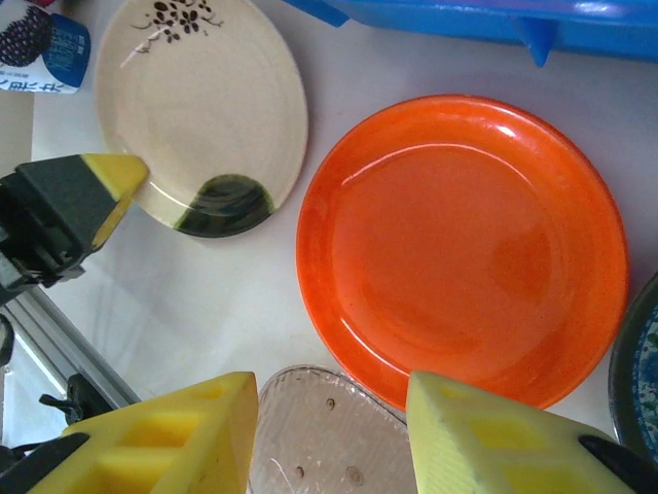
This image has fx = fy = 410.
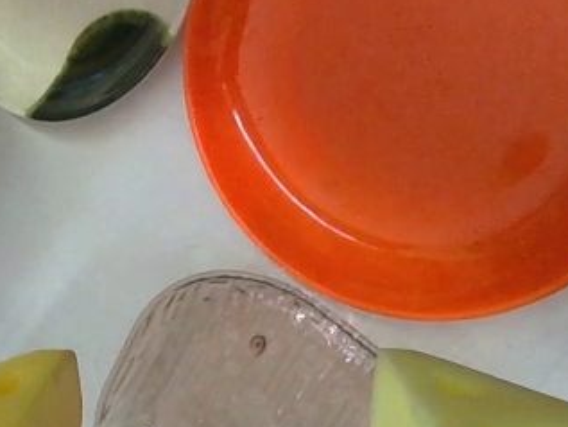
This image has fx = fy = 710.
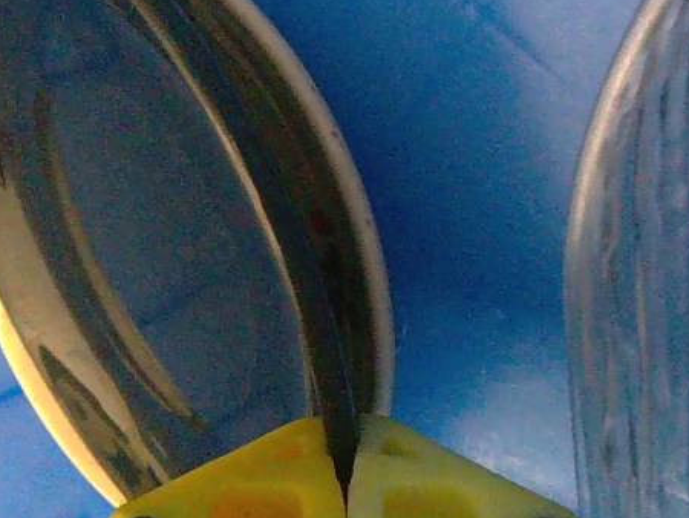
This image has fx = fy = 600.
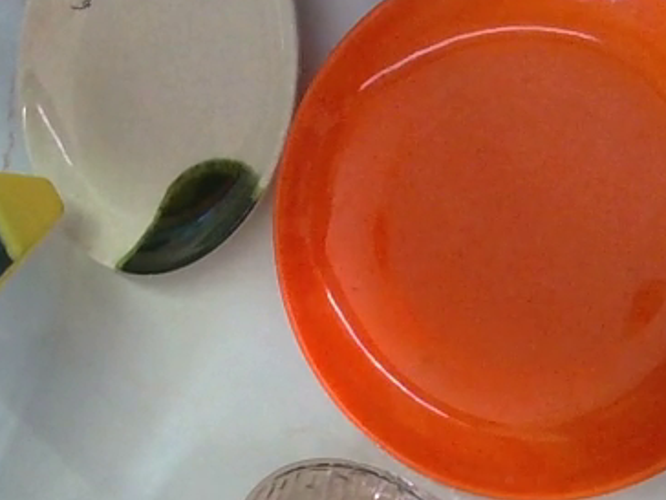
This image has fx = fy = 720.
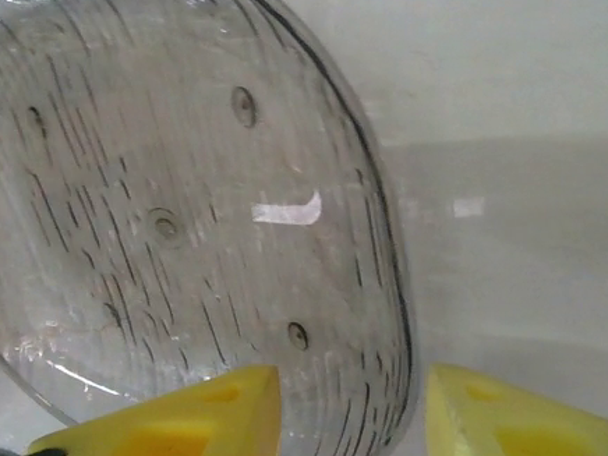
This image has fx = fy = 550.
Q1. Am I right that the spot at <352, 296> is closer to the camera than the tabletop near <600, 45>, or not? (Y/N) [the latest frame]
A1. N.

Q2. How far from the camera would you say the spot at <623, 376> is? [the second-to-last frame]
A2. 18.9 centimetres.

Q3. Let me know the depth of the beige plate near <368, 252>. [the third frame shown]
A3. 9.6 centimetres.

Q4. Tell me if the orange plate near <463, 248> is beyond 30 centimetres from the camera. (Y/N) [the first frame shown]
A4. N.

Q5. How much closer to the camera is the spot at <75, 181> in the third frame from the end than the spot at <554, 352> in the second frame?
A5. 7.2 centimetres.

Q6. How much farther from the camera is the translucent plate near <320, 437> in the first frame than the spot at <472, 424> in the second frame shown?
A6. 17.5 centimetres.

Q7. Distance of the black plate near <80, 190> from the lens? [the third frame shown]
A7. 14.5 centimetres.

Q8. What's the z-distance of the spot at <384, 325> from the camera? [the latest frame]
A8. 13.4 centimetres.

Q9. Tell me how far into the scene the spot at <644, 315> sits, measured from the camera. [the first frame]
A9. 14.4 centimetres.

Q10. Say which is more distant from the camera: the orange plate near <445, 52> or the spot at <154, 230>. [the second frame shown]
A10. The spot at <154, 230>.

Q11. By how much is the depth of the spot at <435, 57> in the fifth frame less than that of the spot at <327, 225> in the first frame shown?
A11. 11.8 centimetres.

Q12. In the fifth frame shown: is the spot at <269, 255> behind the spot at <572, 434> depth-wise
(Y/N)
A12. Y.

